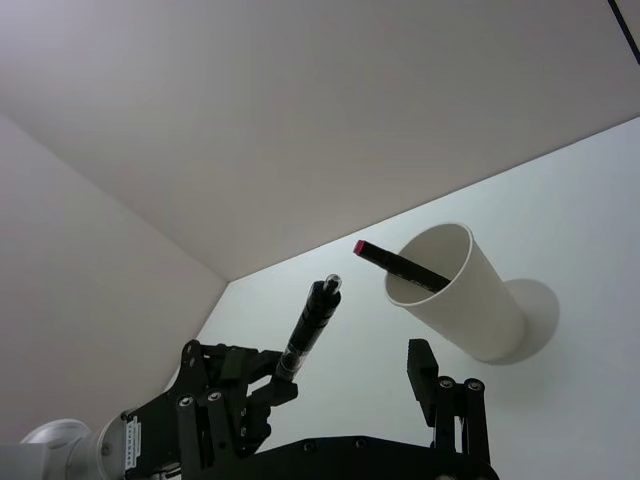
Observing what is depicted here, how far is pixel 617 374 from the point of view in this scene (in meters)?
0.29

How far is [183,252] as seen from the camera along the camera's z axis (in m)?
0.88

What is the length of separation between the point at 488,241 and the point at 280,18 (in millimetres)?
355

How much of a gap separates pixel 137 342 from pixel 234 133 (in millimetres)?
474

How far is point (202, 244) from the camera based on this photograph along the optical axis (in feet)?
2.81

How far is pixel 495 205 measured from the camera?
0.48 meters

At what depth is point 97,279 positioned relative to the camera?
2.484 feet

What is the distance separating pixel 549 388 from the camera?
1.051 ft

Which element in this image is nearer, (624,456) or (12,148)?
(624,456)

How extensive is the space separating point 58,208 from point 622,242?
86.5cm

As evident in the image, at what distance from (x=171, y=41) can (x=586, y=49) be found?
0.48m

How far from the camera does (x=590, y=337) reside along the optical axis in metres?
0.32

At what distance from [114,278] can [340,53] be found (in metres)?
0.61

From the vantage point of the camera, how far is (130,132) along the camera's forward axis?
0.66m

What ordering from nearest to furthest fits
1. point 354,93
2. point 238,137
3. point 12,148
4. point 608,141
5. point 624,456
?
point 624,456, point 608,141, point 354,93, point 238,137, point 12,148

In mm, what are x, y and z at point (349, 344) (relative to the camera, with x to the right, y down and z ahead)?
(36, 138, 517)

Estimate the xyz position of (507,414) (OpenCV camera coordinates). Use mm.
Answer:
(157, 148, 330)

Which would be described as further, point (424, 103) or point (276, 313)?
point (276, 313)

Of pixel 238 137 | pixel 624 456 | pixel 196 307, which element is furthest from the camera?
pixel 196 307

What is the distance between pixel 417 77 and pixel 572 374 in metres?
0.35

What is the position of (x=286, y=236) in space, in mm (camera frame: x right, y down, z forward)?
(-69, -7, 765)

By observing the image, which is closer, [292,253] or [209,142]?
[209,142]

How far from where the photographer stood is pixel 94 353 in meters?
0.73
